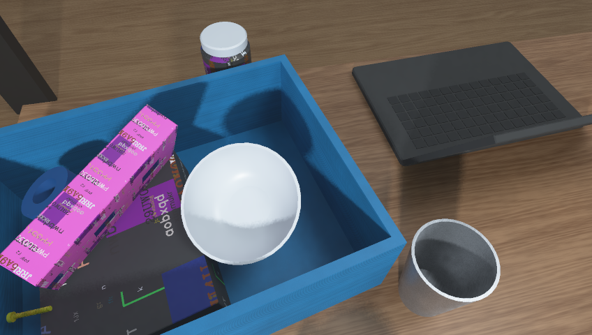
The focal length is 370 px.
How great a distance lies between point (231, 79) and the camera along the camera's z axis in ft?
1.599

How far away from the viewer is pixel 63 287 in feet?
1.208

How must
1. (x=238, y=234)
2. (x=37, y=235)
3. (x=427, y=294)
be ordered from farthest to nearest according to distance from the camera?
(x=238, y=234)
(x=427, y=294)
(x=37, y=235)

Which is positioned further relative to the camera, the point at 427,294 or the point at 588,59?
the point at 588,59

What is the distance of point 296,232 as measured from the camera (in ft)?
1.566

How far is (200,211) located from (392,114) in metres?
0.348

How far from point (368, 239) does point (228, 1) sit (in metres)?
1.941

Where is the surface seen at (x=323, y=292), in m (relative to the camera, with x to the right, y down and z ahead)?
(0.027, 0.123, 0.363)

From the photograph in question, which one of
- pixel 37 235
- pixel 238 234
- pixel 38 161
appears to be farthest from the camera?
pixel 38 161

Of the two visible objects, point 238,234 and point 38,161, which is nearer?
point 238,234

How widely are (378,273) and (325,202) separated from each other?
0.136m

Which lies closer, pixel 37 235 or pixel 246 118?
pixel 37 235

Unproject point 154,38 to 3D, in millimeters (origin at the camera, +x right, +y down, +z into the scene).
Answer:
(-697, -638, 1819)

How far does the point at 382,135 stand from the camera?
581 mm

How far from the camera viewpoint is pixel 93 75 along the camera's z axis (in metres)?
1.652

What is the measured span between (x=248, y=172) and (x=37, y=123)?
0.817 feet

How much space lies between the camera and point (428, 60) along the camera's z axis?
0.671 metres

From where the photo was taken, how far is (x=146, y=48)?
177.0cm

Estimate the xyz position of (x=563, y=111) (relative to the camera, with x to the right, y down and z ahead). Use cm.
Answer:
(43.6, -9.2, 60.2)

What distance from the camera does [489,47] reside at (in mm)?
697

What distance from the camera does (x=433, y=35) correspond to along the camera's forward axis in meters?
1.868

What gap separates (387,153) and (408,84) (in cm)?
15.0

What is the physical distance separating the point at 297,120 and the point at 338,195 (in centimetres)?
12.6
